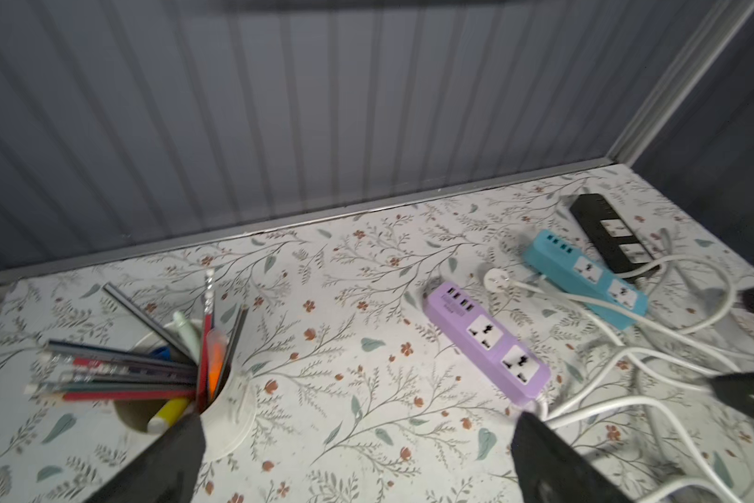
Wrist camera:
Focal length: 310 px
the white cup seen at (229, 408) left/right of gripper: left
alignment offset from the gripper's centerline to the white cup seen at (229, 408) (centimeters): 11 left and 15 down
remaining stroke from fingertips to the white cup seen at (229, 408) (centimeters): 12
